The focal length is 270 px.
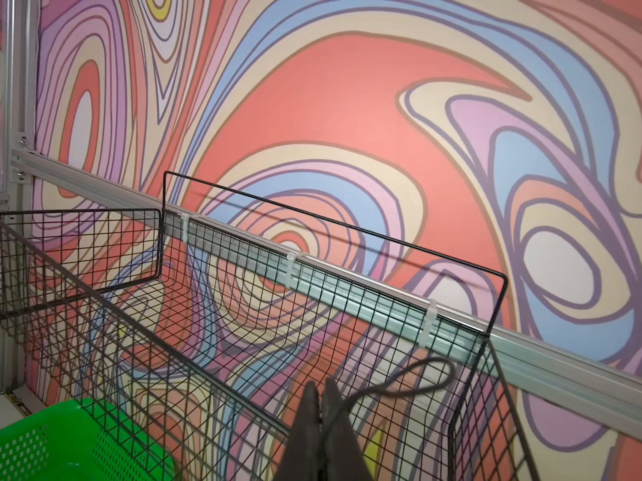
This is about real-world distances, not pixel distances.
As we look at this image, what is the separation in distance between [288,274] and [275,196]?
0.110m

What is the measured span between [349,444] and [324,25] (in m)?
0.356

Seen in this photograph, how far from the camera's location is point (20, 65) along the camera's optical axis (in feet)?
1.544

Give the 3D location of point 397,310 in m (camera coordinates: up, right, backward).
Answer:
(-0.055, 0.064, -0.229)

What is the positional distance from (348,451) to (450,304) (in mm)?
231

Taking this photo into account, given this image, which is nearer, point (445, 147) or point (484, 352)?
point (484, 352)

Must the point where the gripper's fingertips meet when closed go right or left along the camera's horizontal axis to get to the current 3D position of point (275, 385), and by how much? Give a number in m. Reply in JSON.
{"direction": "left", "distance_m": 0.055}

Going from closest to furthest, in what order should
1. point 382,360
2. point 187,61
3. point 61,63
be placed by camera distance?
point 382,360
point 187,61
point 61,63

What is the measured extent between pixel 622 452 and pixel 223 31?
56.4 centimetres

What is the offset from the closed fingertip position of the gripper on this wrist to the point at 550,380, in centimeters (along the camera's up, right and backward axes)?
(-4.5, 16.9, -10.4)

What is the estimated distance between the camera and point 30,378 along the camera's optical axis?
58.3 centimetres

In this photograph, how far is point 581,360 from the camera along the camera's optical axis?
20.0 cm

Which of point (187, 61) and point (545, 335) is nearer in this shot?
point (545, 335)

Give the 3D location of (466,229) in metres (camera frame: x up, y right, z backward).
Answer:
(0.010, 0.135, -0.253)

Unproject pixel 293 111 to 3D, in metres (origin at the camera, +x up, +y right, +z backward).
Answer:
(0.143, -0.034, -0.317)

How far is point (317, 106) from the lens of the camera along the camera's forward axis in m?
0.305

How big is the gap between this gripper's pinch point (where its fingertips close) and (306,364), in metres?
0.249

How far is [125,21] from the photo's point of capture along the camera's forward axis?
40.9 cm

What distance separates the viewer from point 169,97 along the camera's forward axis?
0.388 meters

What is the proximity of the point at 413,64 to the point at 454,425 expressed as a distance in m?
0.327

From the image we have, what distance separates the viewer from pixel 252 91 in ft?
1.107

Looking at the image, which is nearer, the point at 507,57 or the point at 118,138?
the point at 507,57

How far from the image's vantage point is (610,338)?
0.215 meters

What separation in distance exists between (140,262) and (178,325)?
4.73 inches

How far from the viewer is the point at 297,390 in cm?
33.2

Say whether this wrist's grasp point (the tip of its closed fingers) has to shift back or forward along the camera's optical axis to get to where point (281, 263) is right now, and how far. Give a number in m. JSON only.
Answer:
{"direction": "forward", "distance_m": 0.179}

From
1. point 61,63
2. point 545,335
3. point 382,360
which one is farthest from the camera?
point 61,63
